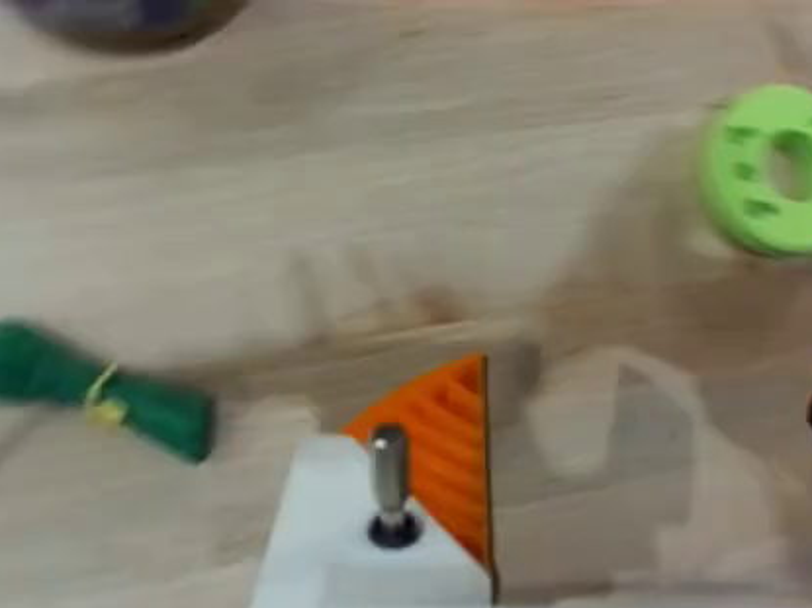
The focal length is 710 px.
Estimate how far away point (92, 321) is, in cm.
31.3
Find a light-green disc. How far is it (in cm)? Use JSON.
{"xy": [787, 165], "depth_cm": 38.9}
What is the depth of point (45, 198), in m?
0.31
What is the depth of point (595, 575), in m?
0.35
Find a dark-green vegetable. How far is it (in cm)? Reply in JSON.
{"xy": [73, 382], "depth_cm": 28.9}
